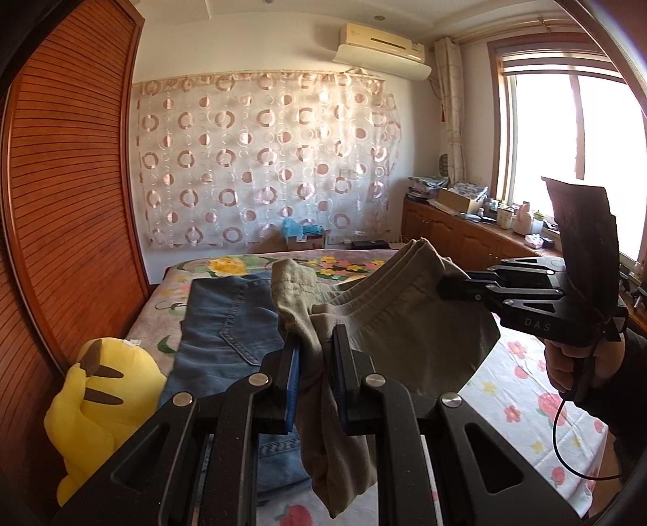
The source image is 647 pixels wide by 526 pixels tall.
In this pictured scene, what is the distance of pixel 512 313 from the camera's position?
11.2 centimetres

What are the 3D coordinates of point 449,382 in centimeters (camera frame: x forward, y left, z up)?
(12.9, -8.2, -6.9)

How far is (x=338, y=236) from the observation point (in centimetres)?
212.5

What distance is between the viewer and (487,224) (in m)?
1.468

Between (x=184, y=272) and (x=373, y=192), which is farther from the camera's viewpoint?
(x=373, y=192)

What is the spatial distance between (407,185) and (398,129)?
532mm

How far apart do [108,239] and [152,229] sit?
3.764 feet

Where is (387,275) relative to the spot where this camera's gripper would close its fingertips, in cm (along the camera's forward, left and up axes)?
(4.0, -4.9, 3.2)

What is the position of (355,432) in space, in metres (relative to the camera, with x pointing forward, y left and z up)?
(0.063, -0.011, -0.048)

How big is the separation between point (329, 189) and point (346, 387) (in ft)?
6.603

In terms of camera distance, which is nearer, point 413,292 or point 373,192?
point 413,292

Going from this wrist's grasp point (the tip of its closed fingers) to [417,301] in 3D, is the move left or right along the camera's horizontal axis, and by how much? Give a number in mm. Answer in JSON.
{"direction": "right", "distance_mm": 68}

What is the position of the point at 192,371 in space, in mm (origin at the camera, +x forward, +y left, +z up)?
(201, 119, -94)

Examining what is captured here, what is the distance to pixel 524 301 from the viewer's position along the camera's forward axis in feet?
0.372

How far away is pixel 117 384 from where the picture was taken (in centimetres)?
32.5

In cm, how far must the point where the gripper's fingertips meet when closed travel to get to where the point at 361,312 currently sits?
3.2

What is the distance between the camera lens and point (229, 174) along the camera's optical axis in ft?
5.541

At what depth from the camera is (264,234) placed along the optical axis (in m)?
1.960

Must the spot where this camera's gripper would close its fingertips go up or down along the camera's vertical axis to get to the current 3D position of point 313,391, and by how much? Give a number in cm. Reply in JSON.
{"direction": "down", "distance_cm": 2.0}

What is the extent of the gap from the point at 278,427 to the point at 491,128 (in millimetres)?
2284

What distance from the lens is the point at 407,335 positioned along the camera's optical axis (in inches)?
5.70

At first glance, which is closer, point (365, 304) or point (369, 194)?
point (365, 304)

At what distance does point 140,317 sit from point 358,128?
1961mm

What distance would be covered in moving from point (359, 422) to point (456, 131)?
2.342m

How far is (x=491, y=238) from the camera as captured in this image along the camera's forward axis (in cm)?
130.9

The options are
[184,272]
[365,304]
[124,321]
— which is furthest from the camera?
[184,272]

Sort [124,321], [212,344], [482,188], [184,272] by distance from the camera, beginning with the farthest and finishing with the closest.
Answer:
[482,188]
[184,272]
[124,321]
[212,344]
